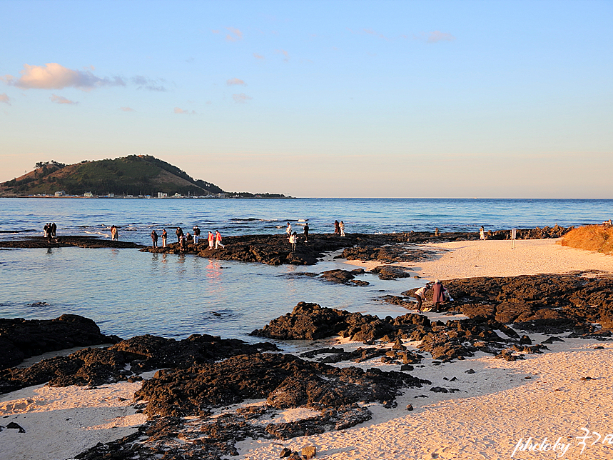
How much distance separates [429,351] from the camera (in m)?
11.6

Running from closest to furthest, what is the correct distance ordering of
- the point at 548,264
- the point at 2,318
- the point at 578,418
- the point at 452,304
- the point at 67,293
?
the point at 578,418
the point at 2,318
the point at 452,304
the point at 67,293
the point at 548,264

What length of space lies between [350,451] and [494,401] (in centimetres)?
335

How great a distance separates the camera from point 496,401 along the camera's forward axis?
8578 mm

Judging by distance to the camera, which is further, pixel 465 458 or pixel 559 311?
pixel 559 311

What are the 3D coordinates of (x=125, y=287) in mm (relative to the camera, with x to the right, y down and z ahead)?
(-8577, 2734, 22088)

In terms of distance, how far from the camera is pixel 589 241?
1219 inches

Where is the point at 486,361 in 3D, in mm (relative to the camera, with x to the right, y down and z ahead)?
(4197, 3060, 10876)

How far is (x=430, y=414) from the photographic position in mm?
7996

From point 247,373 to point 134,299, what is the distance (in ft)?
37.9

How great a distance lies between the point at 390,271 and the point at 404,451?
19370mm

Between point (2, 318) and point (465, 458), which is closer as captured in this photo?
point (465, 458)

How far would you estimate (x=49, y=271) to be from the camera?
2687 centimetres

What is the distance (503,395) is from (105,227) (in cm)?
6234

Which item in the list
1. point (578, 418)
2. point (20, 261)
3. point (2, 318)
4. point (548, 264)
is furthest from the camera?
point (20, 261)

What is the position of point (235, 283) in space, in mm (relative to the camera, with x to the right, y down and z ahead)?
(-3559, 2683, 23428)

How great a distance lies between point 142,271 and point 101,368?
17855 mm

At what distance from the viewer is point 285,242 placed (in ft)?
127

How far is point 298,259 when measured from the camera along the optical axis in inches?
1195

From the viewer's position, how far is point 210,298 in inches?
771

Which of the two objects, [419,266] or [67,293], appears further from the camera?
[419,266]

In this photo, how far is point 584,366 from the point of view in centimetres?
1040

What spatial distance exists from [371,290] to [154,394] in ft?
45.5
